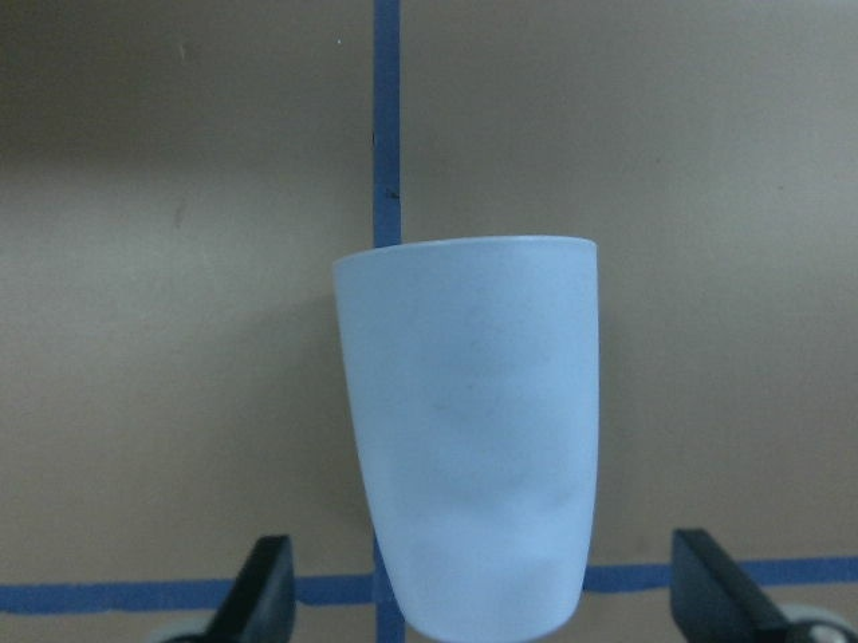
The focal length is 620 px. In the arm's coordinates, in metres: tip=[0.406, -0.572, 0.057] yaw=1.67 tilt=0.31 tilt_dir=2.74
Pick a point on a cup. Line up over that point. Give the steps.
Cup: at (469, 335)
Spot straight below the gripper: (474, 543)
Gap right in the image ≈ -0.003 m
Gap up in the image ≈ 0.053 m
Image right, in the arm's axes = (cos(yaw), sin(yaw)) = (cos(1.67), sin(1.67)) = (-0.099, 0.995)
Image up, in the arm's axes = (-sin(yaw), cos(yaw)) = (-0.995, -0.099)
Move = gap right × image right + gap up × image up = -0.003 × (-0.099, 0.995) + 0.053 × (-0.995, -0.099) = (-0.052, -0.008) m
Target = tip + move = (0.406, -0.572) + (-0.052, -0.008) = (0.354, -0.580) m
Length of the move = √((-0.052)² + (-0.008)²) = 0.053 m
Lined up before the move (within 0.02 m)? 0.053 ≥ 0.02, so no
